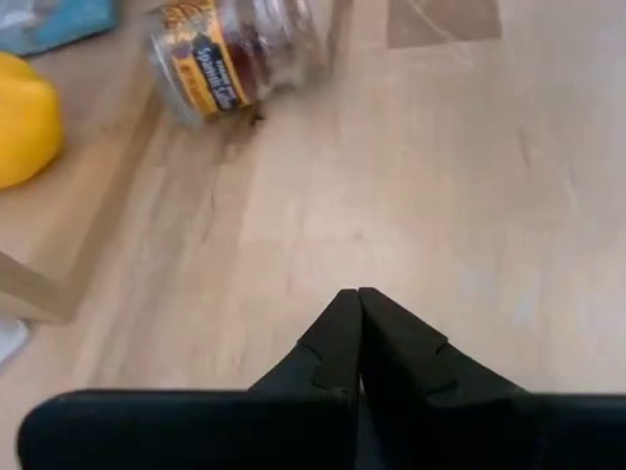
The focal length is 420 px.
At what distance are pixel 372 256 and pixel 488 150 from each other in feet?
0.159

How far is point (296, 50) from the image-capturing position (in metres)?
0.141

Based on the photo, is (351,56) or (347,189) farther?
(351,56)

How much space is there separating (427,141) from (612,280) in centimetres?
6.2

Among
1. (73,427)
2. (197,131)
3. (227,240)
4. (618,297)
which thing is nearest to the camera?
(73,427)

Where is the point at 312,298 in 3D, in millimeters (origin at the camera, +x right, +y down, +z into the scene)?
(0, 16, 110)

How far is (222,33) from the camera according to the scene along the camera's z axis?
13.3 cm

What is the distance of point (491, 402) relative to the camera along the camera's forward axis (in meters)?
0.039

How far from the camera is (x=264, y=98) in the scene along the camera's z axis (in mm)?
160

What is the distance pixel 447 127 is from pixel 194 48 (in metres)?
0.083

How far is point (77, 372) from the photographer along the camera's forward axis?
4.38 inches

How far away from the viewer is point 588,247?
4.05 inches

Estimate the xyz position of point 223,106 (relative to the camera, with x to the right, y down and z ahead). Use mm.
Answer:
(-31, -44, 146)

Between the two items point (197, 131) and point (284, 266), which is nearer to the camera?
point (284, 266)

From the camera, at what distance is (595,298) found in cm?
9.6

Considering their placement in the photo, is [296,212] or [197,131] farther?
[197,131]

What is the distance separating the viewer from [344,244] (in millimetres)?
117

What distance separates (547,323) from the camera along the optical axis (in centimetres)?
9.5

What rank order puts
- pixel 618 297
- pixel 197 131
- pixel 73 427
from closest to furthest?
pixel 73 427
pixel 618 297
pixel 197 131

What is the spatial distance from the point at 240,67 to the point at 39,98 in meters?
0.075

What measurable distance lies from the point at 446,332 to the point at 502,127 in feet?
0.223

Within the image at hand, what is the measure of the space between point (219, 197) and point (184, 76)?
0.041 m

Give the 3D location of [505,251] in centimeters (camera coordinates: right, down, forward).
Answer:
(4.9, 0.4, 10.7)
